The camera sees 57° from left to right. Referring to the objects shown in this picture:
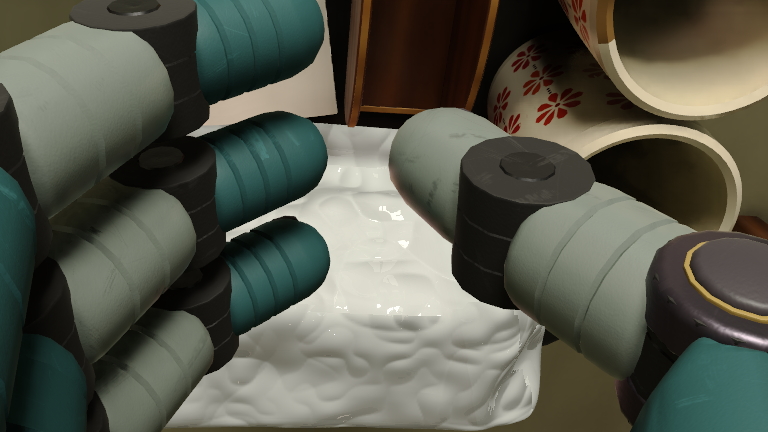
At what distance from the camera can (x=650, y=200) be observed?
0.984 ft

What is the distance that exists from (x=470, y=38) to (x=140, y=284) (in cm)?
17.0

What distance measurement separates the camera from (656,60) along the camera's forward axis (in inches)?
10.17

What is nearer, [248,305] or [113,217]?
[113,217]

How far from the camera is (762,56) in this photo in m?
0.235

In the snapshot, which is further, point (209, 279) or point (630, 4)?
point (630, 4)

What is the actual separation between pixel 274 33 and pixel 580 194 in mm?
78

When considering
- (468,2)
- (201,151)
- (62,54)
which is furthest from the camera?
(468,2)

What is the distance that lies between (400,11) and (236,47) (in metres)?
0.158

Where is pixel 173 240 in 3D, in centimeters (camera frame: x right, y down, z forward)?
(-4.7, 0.5, 15.9)

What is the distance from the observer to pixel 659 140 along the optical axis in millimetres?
301

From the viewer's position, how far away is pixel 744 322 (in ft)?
0.399

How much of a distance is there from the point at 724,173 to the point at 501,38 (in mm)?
120

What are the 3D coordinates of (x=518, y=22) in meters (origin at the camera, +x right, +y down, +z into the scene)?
(0.060, -0.086, 0.319)

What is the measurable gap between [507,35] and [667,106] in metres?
0.110

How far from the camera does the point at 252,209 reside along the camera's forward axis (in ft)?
0.599

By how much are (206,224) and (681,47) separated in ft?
0.617

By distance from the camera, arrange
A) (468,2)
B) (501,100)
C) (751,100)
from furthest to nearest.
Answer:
(501,100), (468,2), (751,100)

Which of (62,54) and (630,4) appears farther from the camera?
(630,4)

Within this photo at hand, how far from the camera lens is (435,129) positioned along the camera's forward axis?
0.185 m

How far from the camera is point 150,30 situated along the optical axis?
0.465 feet

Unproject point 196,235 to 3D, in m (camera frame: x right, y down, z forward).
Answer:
(-0.045, 0.005, 0.172)

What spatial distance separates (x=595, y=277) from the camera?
0.143 meters
